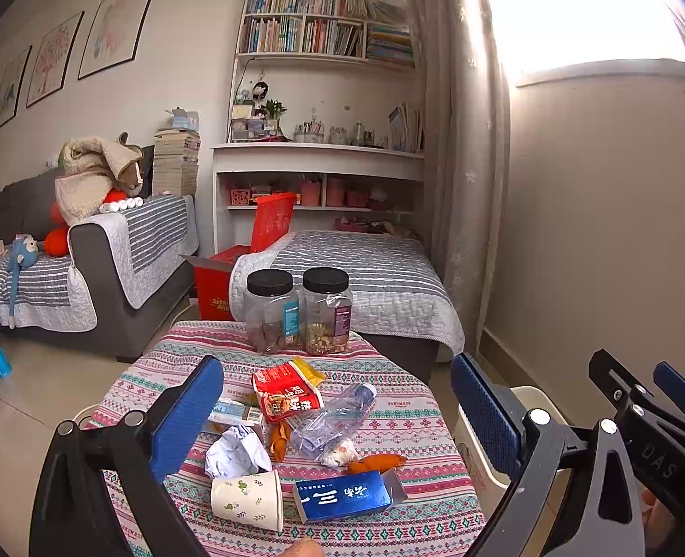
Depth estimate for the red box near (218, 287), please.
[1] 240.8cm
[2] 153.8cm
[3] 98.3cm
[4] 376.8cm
3
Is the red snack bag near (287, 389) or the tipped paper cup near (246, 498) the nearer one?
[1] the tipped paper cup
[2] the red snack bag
1
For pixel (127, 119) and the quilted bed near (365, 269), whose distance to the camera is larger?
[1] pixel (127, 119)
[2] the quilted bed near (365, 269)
1
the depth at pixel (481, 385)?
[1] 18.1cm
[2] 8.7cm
2
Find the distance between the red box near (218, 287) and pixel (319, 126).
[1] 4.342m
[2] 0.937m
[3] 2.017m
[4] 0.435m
2
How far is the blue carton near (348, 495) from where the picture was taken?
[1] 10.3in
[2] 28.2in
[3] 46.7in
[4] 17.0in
1
